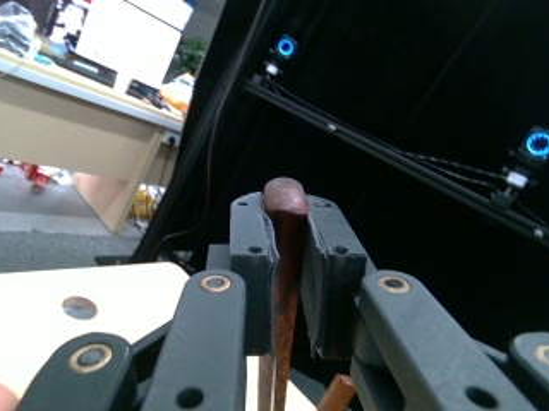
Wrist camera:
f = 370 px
Question: Which is more close to camera, the spot at pixel (129, 129) or the spot at pixel (340, 166)?
Answer: That would be the spot at pixel (340, 166).

Question: Find the distance between the spot at pixel (440, 88) and the spot at pixel (42, 202).
Answer: 1.97 meters

Question: How far is the spot at pixel (309, 53) away from the spot at pixel (500, 98)?
Answer: Roughly 0.68 meters.

